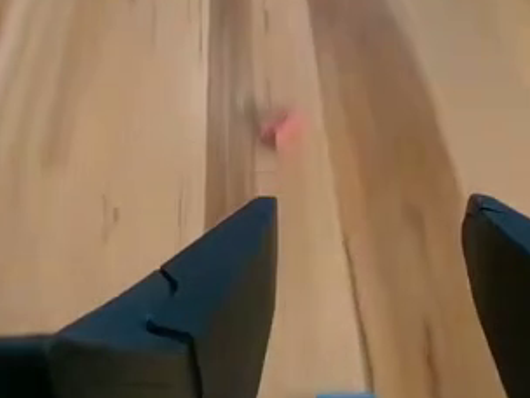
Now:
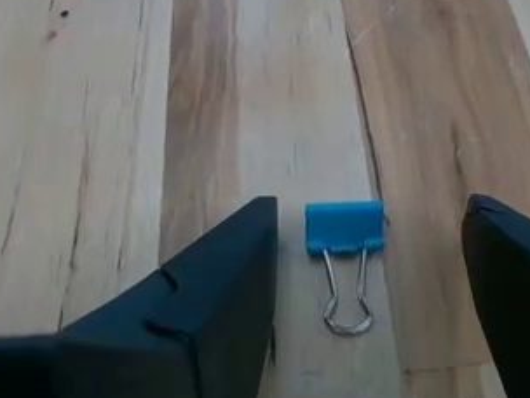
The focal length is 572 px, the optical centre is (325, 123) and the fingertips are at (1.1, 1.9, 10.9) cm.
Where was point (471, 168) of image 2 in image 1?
[438, 357]
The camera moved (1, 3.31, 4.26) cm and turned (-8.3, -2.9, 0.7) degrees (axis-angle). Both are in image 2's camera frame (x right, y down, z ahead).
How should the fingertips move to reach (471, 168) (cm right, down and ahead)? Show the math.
Match in image 1: (438, 357)
Lens distortion: small
Corrected for the turn = (438, 357) rotated by (8.3, 2.9, -0.7) degrees = (465, 266)
Shift in y = 266 − 168 = 98 px
Pixels from centre = 266 − 123 = 143 px
Depth = (focal length × move down − pixels from centre × move ahead) / shift = (572 × 3.31 − 143 × 4.26) / 98 = (1893.32 − 609.18) / 98 = 1284.14 / 98 = 13.1 cm
Right of the camera = (x − centre x) × depth / focal length = (471 − 325) × 13.1 / 572 = 3.3 cm
Down from the camera = (y − centre y) × depth / focal length = (168 − 123) × 13.1 / 572 = 1.0 cm
Offset = (right, down, depth) − fingertips = (3.3, 1.0, 13.1) − (1.1, 1.9, 10.9) = (2.2, -0.9, 2.2) cm
Between the fingers? no
